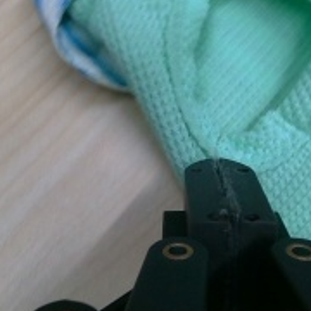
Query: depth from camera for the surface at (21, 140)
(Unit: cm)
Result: around 12.2 centimeters
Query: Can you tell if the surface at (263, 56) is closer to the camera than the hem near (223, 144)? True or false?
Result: false
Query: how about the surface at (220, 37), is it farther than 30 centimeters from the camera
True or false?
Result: false
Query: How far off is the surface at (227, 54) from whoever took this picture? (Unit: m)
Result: around 0.130 meters
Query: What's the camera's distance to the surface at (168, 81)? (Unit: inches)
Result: around 4.8 inches
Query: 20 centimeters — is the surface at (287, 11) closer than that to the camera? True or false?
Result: true
